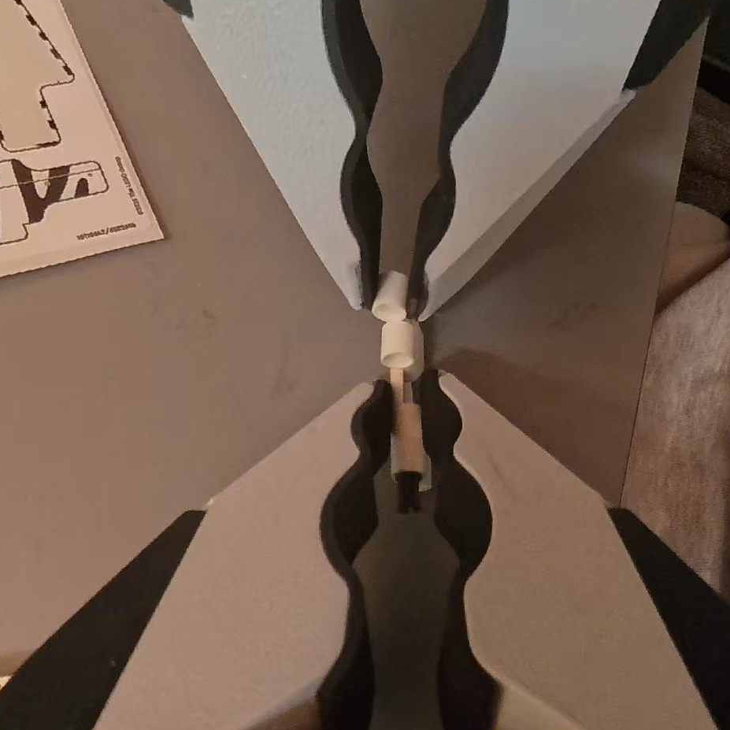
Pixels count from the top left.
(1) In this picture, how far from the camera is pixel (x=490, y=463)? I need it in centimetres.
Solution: 10.4 cm
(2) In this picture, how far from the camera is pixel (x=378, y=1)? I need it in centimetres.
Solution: 19.9 cm
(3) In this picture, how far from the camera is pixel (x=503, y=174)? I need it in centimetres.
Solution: 10.4 cm
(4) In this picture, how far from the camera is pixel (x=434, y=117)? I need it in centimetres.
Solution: 18.8 cm
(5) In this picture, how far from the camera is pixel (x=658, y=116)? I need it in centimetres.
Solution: 20.2 cm
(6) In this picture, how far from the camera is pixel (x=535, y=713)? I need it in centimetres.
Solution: 6.2 cm
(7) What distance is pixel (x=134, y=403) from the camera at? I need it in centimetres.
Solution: 14.5 cm
